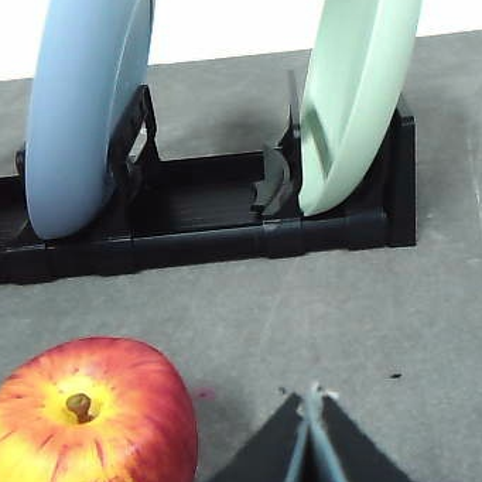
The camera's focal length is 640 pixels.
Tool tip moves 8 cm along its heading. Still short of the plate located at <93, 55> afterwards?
Yep.
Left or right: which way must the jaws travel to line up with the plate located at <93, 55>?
left
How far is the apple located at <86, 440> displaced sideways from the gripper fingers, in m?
0.070 left
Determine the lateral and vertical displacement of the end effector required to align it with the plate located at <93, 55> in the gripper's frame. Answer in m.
0.100 left; 0.064 up
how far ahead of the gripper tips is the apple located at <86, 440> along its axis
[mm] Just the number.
50
